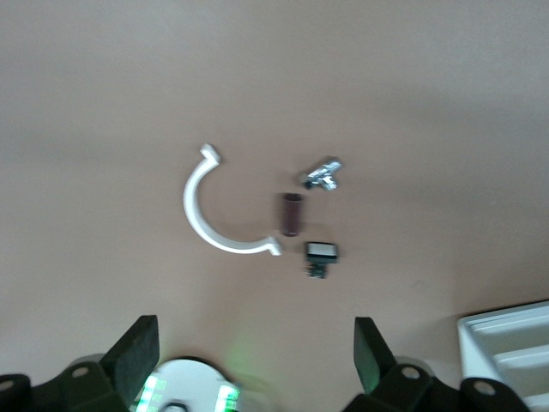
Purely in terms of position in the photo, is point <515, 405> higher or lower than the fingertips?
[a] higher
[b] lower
b
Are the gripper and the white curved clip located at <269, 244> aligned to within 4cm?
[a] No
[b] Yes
b
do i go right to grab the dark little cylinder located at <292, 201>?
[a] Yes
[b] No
a
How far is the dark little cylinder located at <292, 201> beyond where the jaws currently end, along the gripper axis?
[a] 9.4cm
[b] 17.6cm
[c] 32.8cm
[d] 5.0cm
c
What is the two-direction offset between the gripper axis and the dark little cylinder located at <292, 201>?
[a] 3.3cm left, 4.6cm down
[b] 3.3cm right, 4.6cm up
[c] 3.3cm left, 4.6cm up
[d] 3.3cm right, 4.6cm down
b
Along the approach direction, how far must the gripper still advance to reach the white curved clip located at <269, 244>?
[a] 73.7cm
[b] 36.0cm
b
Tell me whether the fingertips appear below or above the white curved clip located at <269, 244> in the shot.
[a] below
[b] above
a
